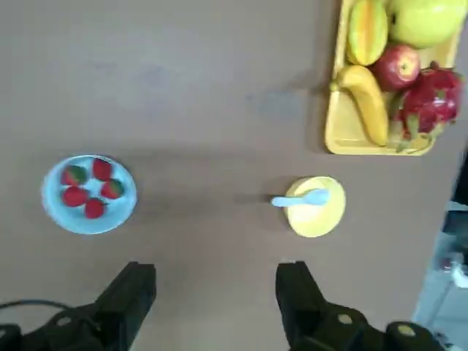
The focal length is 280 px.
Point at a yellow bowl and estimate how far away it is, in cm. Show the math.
Pixel: (311, 221)
Opposite edges: (290, 206), (344, 206)
Apparent size = 344 - 290 = 54 px
Physical size ≈ 10.4 cm
Depth = focal length · physical size / apparent size = 280 · 10.4 / 54 = 53.9 cm
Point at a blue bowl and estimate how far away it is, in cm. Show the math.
Pixel: (70, 219)
Opposite edges: (89, 155), (89, 234)
Apparent size = 234 - 155 = 79 px
Physical size ≈ 11.9 cm
Depth = focal length · physical size / apparent size = 280 · 11.9 / 79 = 42.2 cm
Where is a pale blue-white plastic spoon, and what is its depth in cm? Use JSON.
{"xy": [317, 197], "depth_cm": 55.0}
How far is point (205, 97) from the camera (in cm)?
46.4
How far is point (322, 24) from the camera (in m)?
0.490
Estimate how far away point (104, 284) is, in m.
0.494
